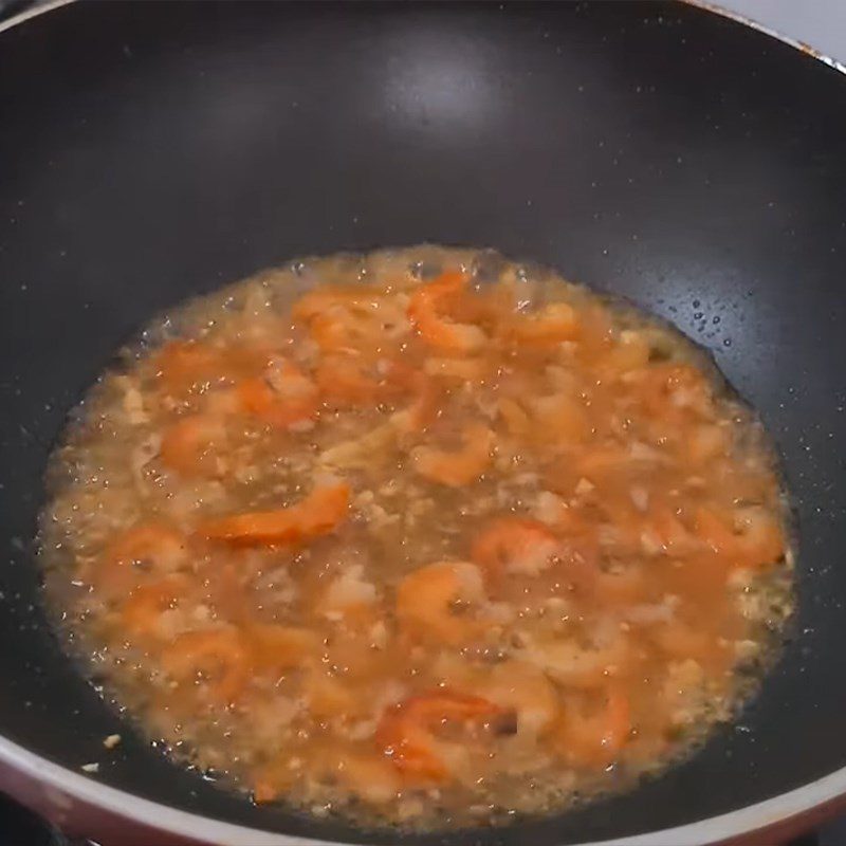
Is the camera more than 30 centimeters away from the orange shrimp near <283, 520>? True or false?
true

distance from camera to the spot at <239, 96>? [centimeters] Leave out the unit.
58.0

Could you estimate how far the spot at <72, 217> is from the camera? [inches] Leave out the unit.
21.8

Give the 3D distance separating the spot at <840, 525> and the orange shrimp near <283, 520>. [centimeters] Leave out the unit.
15.8

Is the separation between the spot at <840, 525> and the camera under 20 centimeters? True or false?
false

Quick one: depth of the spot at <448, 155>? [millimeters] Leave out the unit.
594

